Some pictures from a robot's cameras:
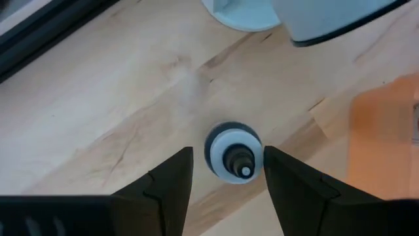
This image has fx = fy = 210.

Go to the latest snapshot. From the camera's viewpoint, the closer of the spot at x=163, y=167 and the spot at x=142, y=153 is the spot at x=163, y=167.
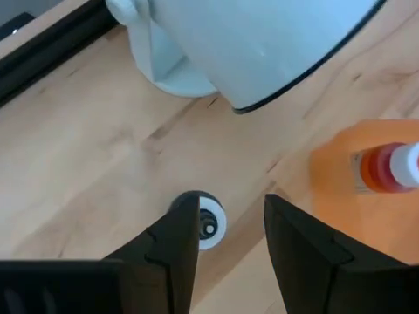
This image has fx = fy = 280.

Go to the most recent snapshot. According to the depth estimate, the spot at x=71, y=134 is 23.7 cm from the camera.
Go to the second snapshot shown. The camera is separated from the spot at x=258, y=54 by 13.6 cm.
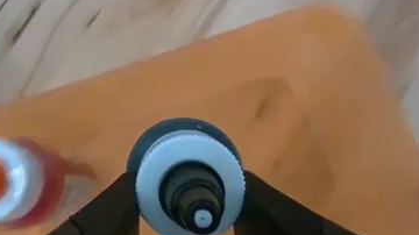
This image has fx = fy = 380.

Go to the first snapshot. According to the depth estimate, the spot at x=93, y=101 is 20.2 cm from the camera.
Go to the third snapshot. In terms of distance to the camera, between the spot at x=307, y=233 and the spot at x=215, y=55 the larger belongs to the spot at x=215, y=55.
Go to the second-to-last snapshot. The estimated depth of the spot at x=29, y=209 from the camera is 22.4 cm.
